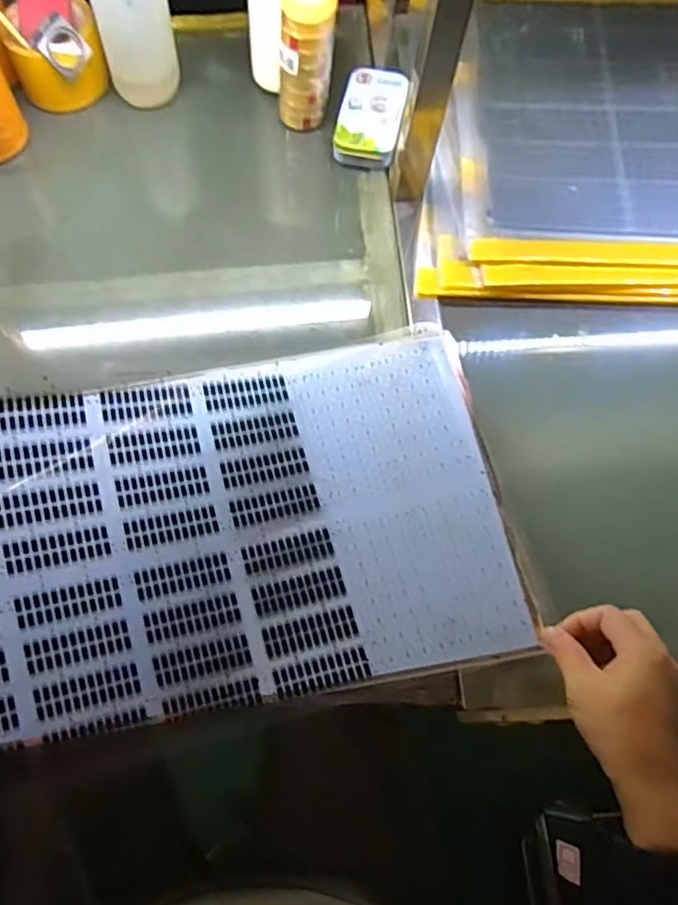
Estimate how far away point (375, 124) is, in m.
0.586
